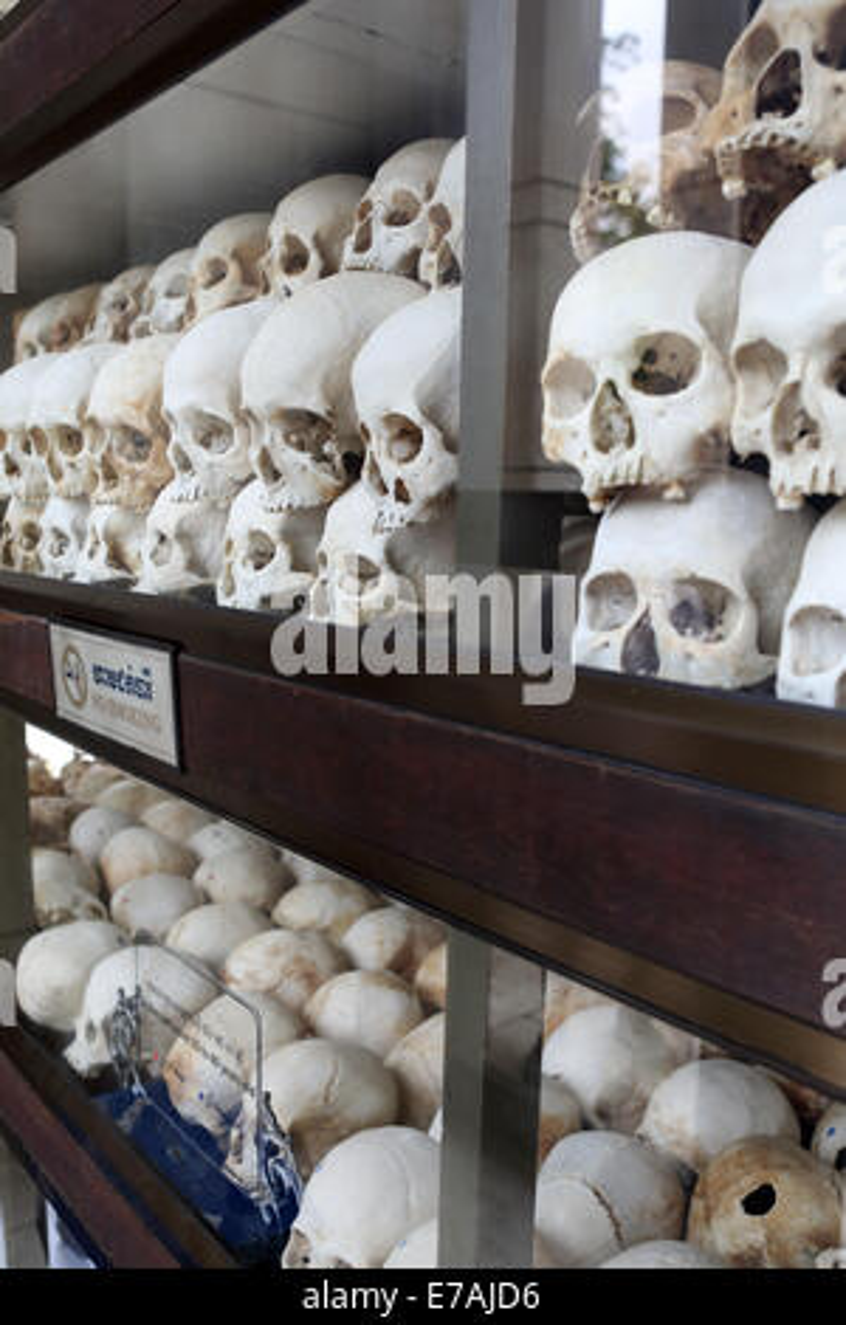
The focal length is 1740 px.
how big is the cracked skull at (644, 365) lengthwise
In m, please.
0.18m
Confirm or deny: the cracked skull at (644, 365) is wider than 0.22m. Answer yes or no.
no
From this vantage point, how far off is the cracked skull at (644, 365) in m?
1.12m
